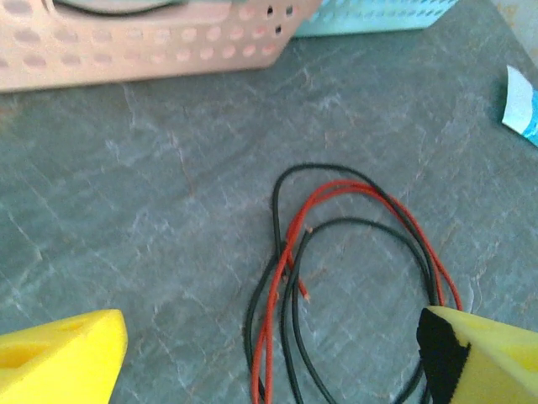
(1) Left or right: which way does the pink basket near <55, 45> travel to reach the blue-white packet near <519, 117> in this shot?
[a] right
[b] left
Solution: [a]
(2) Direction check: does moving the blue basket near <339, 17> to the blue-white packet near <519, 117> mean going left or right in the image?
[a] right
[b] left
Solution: [a]
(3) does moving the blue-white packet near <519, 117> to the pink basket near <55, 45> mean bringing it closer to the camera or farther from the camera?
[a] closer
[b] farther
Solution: [a]
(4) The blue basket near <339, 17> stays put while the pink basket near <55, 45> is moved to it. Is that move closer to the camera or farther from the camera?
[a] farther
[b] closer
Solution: [a]
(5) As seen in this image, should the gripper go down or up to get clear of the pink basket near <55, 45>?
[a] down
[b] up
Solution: [a]
